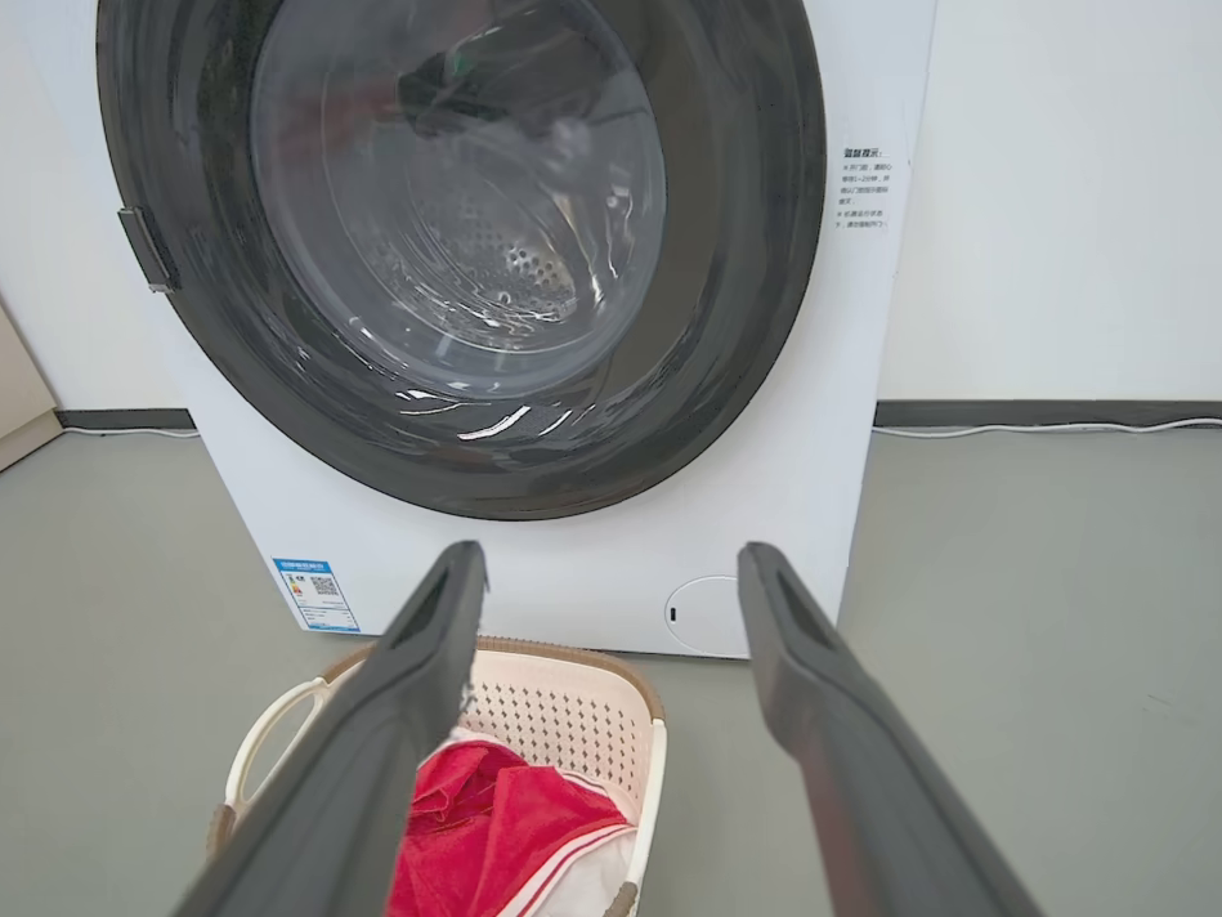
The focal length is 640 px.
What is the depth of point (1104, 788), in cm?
54.4
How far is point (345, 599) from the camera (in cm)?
75.0
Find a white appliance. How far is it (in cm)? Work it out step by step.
Location: (513, 217)
Edge pixels: (153, 323), (885, 323)
Size in the image = 885 - 153 = 732 px
Physical size ≈ 62.6 cm
Distance = focal length · physical size / size in the image = 640 · 62.6 / 732 = 54.7 cm
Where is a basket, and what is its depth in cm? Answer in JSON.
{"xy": [564, 702], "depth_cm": 55.0}
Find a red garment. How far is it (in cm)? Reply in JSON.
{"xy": [501, 809], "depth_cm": 48.6}
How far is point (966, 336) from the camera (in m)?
1.034
